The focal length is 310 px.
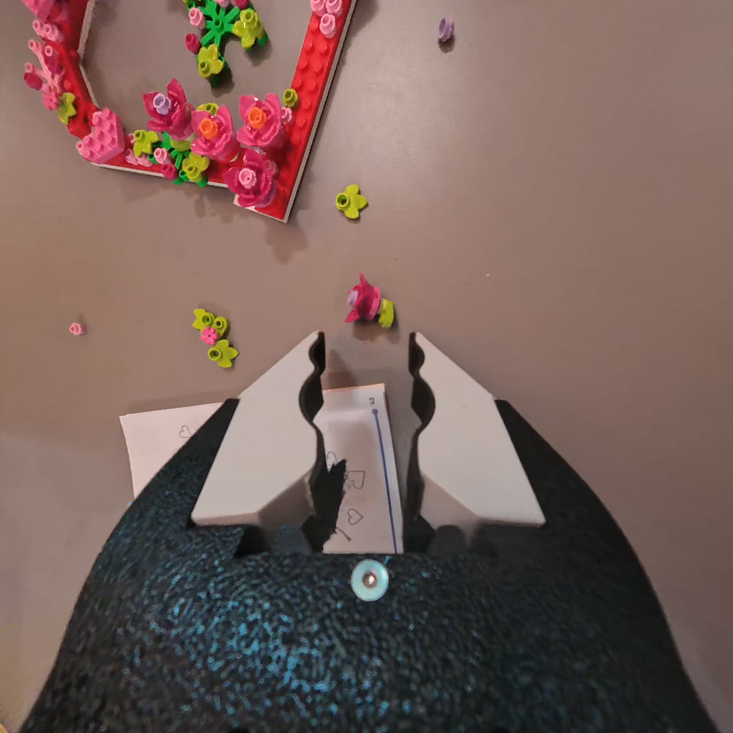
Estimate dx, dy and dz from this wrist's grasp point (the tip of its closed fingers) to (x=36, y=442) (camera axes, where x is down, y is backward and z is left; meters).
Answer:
(0.069, -0.065, 0.233)

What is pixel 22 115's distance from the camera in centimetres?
19.0

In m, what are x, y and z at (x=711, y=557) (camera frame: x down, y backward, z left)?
(0.085, -0.138, -0.154)

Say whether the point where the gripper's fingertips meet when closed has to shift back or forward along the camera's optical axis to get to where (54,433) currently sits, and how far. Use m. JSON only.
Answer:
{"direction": "forward", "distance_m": 0.060}

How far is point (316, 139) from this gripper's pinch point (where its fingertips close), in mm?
102

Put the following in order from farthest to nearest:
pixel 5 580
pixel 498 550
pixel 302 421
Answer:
pixel 5 580
pixel 302 421
pixel 498 550

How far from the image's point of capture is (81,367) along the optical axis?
202 millimetres

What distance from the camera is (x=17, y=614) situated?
24.0cm

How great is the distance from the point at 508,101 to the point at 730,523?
0.210 meters

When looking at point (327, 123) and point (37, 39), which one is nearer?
point (327, 123)

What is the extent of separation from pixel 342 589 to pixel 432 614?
0.55 inches

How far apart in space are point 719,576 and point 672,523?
1.16 inches

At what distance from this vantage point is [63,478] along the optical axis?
0.215 metres

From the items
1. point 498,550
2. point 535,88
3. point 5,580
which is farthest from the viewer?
point 5,580

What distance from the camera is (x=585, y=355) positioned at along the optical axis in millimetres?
140

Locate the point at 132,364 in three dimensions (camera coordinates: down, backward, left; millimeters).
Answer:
(-1, -193, 147)

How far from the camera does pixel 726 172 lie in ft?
0.402

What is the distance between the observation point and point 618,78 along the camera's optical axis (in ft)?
0.415

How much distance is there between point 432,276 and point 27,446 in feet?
0.983

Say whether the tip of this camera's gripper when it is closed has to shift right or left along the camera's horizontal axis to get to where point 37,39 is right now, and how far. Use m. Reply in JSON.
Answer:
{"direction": "left", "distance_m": 0.194}

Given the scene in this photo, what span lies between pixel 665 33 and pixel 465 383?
6.44 inches

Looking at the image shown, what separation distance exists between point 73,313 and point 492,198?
10.11 inches

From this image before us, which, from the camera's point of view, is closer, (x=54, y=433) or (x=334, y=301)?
(x=334, y=301)

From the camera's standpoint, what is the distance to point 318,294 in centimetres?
16.4

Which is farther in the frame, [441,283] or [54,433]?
[54,433]

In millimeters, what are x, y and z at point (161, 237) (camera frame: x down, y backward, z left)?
(-75, -179, 120)

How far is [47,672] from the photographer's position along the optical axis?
0.240m
